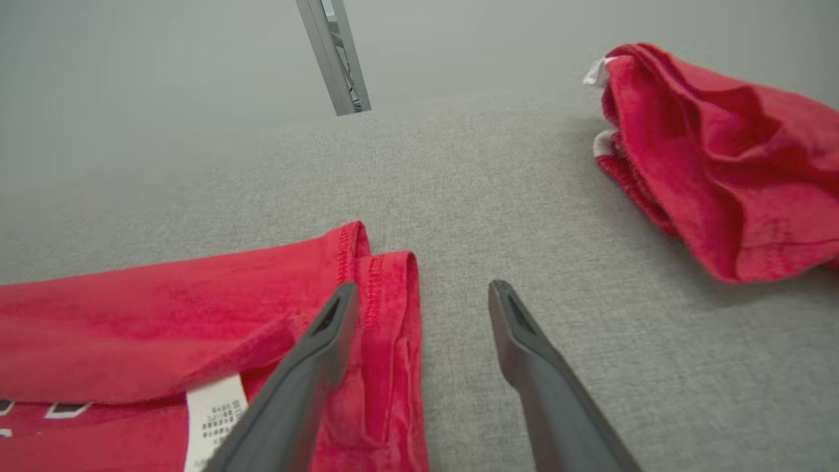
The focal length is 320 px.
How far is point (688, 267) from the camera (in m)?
0.140
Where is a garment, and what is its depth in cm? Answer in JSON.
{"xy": [718, 149], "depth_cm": 11.5}
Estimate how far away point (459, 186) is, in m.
0.200
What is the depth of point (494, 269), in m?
0.152
